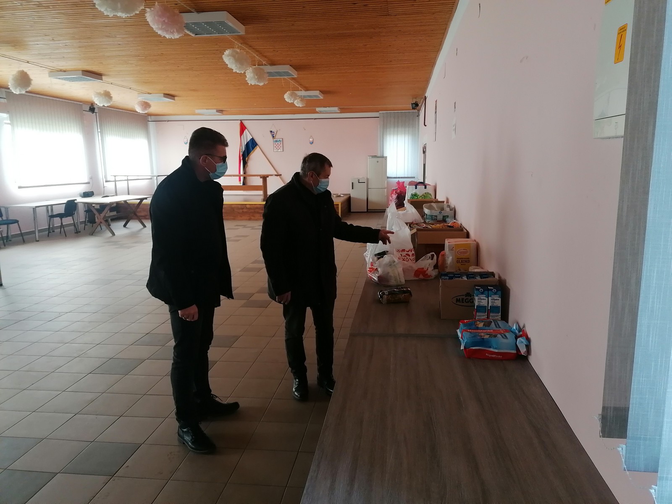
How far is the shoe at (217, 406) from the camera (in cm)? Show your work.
Edge pixels: (197, 408), (238, 402)
Actual span parallel to the image plane ≈ 26.9 cm
Span in pixels = √((238 − 197)² + (408 − 402)²) = 41 px
Focal length ≈ 520 px
Distance = focal length × actual span / span in pixels = 520 × 26.9 / 41 = 341.2 cm
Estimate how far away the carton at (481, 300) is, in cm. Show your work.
Edge pixels: (480, 285), (480, 319)
Actual span parallel to the image plane ≈ 17.9 cm
Span in pixels = 319 − 285 = 34 px
Distance = focal length × actual span / span in pixels = 520 × 17.9 / 34 = 273.8 cm
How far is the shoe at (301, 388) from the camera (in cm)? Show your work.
Edge pixels: (300, 376), (300, 401)
Actual span parallel to the image plane ≈ 17.4 cm
Span in pixels = 401 − 376 = 25 px
Distance = focal length × actual span / span in pixels = 520 × 17.4 / 25 = 361.9 cm
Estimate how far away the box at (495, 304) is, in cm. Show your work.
Edge pixels: (494, 285), (494, 319)
Actual span parallel to the image plane ≈ 19.2 cm
Span in pixels = 319 − 285 = 34 px
Distance = focal length × actual span / span in pixels = 520 × 19.2 / 34 = 293.6 cm
